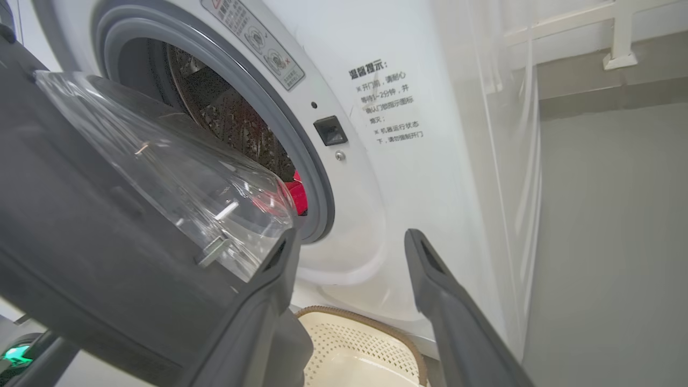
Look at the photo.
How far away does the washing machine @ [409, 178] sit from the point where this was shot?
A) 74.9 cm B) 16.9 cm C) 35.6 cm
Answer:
B
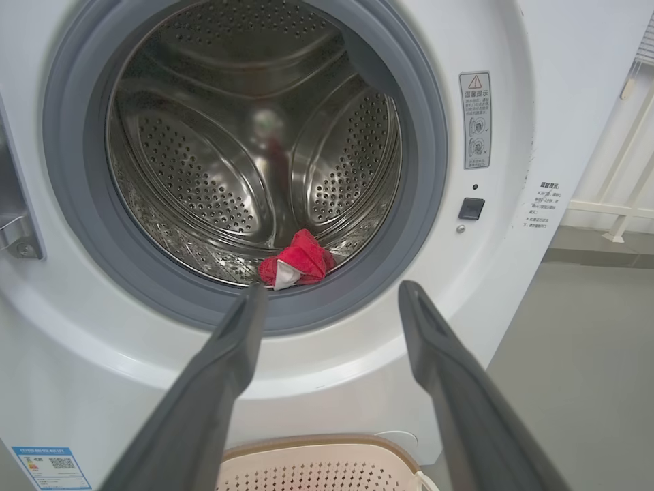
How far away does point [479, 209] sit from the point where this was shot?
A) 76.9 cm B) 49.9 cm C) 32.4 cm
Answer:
C
